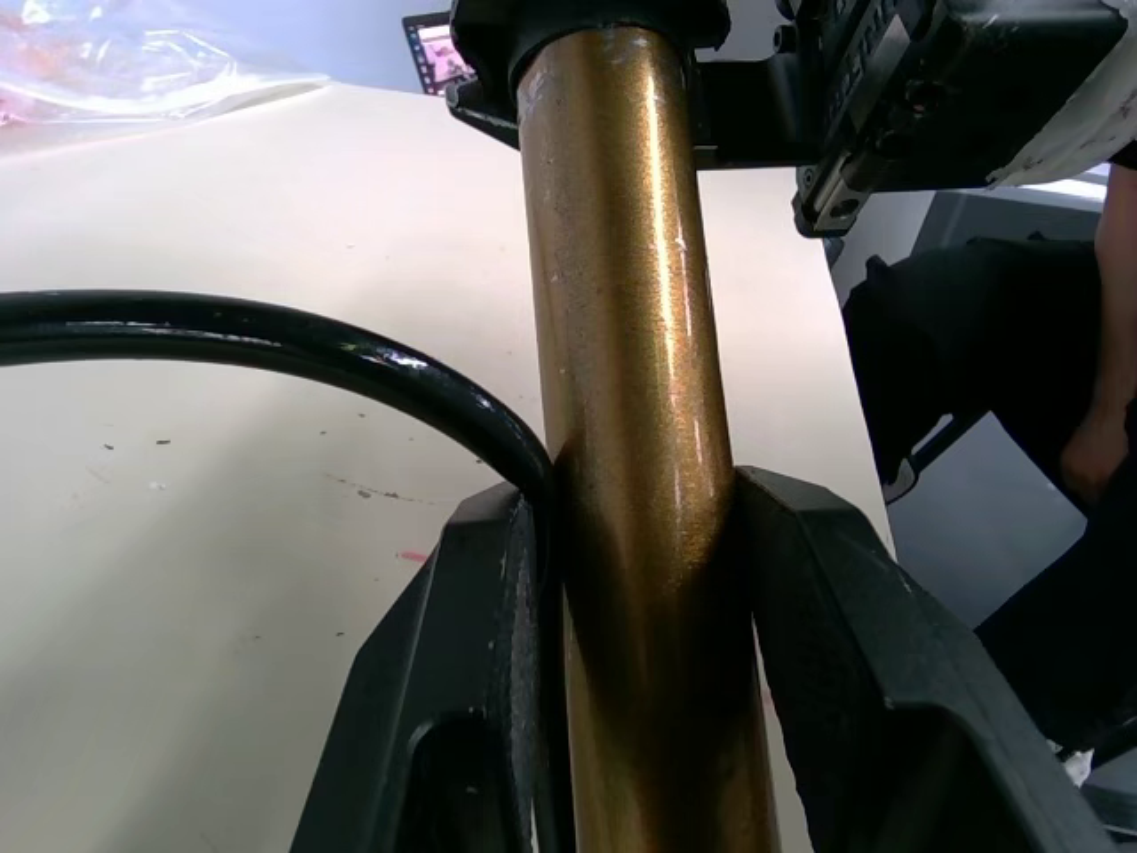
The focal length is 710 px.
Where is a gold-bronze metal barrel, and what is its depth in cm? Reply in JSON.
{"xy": [665, 718], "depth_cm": 8.1}
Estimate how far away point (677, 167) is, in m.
0.10
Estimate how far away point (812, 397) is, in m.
0.27
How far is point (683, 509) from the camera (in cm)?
8.5
